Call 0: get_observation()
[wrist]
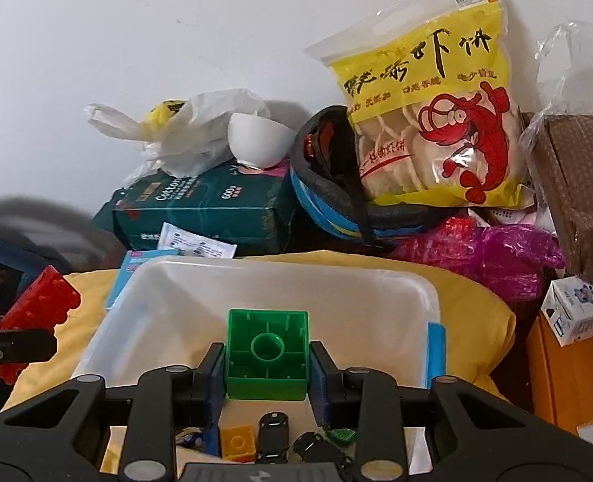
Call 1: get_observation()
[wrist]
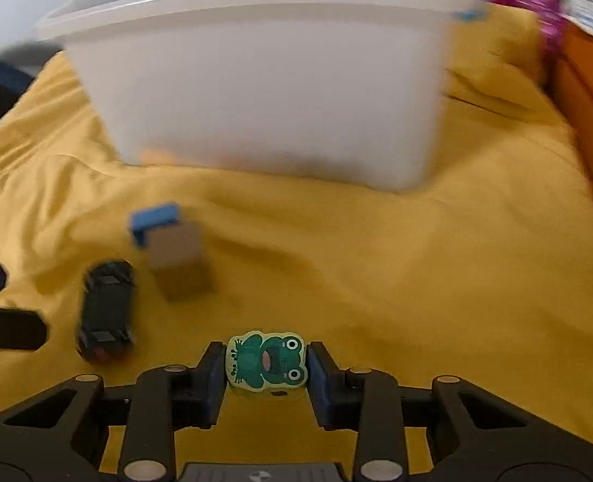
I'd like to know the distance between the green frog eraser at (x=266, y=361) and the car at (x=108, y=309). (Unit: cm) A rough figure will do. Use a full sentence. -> The actual distance between the green frog eraser at (x=266, y=361) and the car at (x=108, y=309) is close to 12 centimetres.
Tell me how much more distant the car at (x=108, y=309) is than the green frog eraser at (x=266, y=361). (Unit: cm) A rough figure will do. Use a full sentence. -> From the camera, the car at (x=108, y=309) is more distant than the green frog eraser at (x=266, y=361) by 7 centimetres.
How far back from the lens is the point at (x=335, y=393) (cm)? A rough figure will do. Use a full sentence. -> Along the camera's viewing axis, the point at (x=335, y=393) is 9 centimetres out.
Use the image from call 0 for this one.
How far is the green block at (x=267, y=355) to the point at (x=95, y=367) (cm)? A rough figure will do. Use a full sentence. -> The 3D distance between the green block at (x=267, y=355) and the point at (x=95, y=367) comes to 23 centimetres.
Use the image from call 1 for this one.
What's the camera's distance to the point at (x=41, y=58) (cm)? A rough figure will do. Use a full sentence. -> The estimated depth of the point at (x=41, y=58) from the camera is 83 centimetres.
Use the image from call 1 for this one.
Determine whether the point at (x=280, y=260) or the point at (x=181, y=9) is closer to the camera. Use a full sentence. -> Between the point at (x=181, y=9) and the point at (x=280, y=260), the nearer to the camera turns out to be the point at (x=181, y=9).
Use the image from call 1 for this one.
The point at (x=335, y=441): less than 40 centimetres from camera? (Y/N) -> Y
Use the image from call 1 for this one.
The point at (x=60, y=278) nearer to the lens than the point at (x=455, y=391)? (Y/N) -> N
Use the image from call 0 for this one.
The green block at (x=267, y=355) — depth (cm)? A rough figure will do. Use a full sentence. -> The green block at (x=267, y=355) lies at roughly 13 centimetres from the camera.
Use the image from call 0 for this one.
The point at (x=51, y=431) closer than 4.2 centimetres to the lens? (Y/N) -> N
